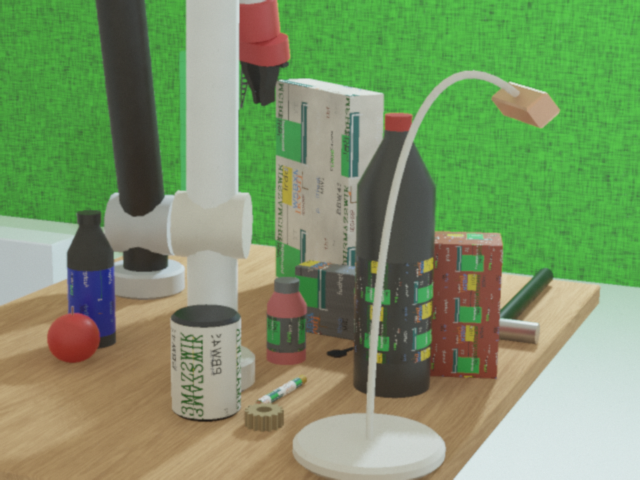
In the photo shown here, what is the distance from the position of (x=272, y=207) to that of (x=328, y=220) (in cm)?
322.3

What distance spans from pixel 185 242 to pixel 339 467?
0.333 meters

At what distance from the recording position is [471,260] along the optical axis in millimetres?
1483

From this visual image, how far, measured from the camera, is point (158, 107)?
16.679 ft

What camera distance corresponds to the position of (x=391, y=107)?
470.8 cm

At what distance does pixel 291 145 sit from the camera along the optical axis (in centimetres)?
183.1

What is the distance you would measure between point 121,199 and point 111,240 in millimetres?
61

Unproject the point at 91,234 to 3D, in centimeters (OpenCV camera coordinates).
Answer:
(-27.8, -0.7, 158.1)

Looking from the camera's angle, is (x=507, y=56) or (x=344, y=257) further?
(x=507, y=56)

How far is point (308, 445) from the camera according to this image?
49.75 inches

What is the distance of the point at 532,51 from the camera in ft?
14.652

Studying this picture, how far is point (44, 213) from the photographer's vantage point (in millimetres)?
5400

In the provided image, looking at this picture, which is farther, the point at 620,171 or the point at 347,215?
the point at 620,171

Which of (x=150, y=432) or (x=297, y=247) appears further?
(x=297, y=247)

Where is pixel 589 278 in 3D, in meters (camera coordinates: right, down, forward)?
(0.945, 0.135, 4.555)

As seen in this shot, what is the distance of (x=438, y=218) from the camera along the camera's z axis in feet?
15.509

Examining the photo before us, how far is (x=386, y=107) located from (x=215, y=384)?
3.435m

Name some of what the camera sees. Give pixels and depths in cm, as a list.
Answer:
- gear (264, 417): 134.3 cm
- can (206, 362): 135.0 cm
